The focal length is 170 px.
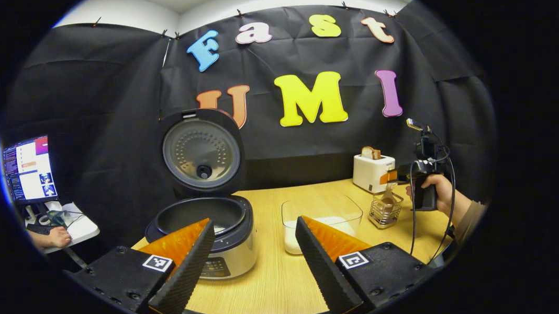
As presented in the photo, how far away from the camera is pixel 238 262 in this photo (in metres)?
0.209

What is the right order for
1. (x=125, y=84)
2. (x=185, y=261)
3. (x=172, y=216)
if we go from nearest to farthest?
(x=185, y=261) < (x=172, y=216) < (x=125, y=84)

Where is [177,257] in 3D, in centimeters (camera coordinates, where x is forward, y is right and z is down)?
(6.8, -5.8, 7.1)

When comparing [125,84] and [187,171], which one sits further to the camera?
[125,84]

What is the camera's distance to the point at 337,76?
0.681 meters

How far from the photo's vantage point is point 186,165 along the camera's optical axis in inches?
13.65

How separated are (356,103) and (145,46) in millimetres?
1357

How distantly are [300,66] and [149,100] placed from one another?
0.897m

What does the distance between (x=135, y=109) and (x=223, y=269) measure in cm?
99.6

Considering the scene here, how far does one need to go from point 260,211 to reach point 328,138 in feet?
1.558

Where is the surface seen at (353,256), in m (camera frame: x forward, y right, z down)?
(0.070, 0.043, 0.062)

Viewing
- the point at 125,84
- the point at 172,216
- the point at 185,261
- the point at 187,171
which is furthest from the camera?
the point at 125,84

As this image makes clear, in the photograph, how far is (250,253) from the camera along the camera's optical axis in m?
0.240

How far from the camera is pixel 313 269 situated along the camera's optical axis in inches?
3.54

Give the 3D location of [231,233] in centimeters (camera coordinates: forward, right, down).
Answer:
(22.9, -7.2, 13.8)

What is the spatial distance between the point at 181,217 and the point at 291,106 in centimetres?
67.7

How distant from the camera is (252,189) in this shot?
0.855 metres

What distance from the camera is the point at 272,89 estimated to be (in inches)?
29.51

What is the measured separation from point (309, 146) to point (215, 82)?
0.637m

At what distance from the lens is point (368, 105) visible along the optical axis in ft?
2.249

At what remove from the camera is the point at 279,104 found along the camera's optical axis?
2.490ft

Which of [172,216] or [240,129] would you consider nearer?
[172,216]

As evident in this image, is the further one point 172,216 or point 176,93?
point 176,93
